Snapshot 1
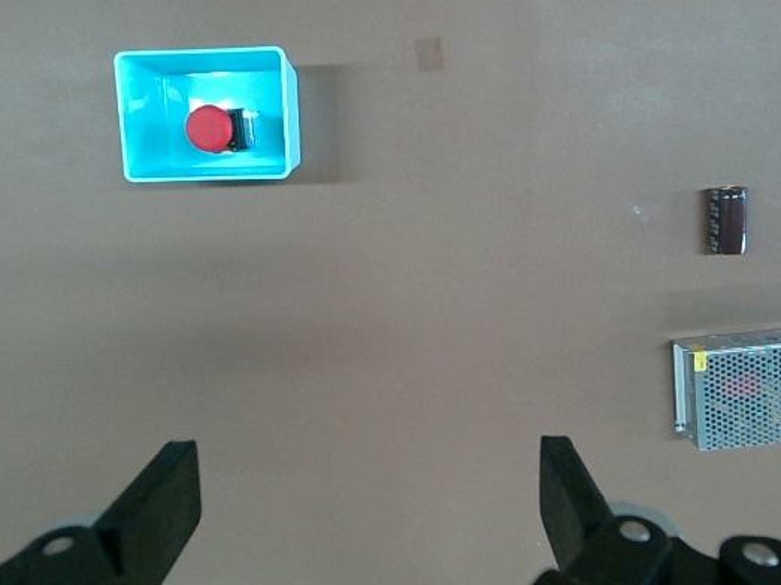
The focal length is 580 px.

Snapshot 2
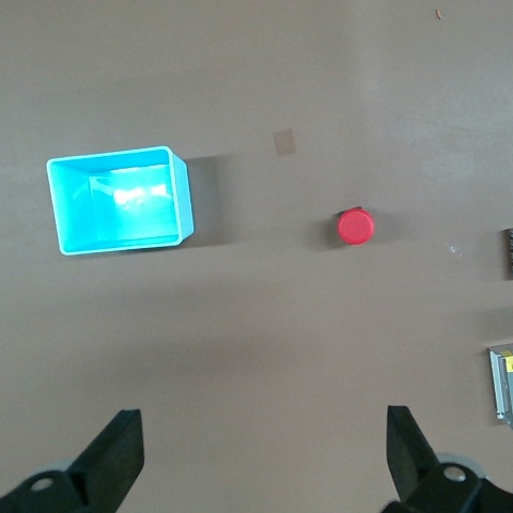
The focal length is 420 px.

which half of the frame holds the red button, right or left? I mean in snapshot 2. right
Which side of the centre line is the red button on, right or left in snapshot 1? left
